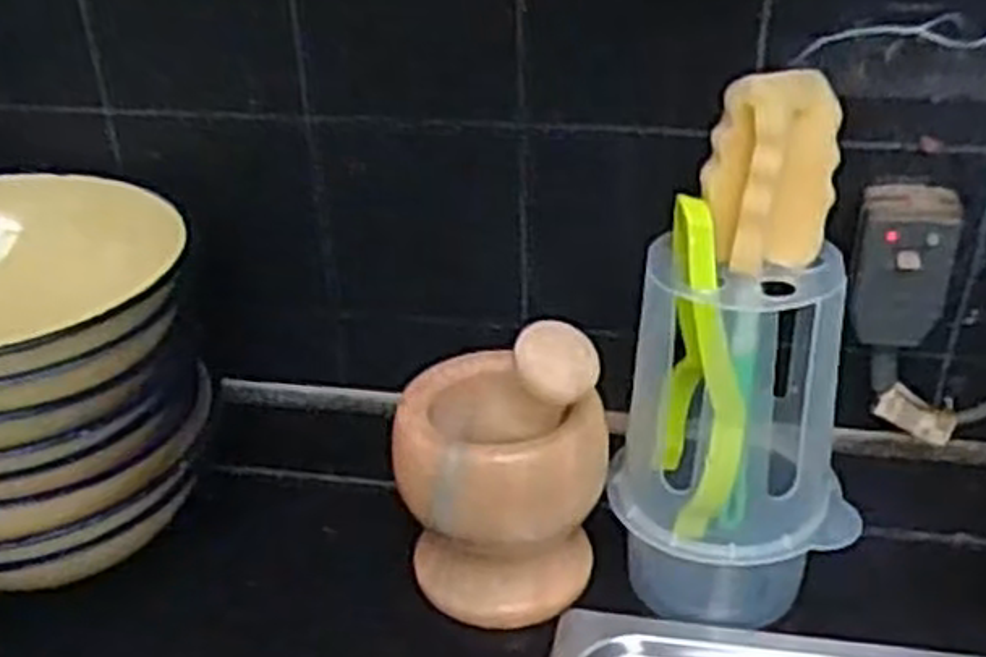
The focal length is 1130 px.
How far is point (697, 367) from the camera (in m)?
0.503
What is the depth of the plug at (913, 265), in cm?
51.6
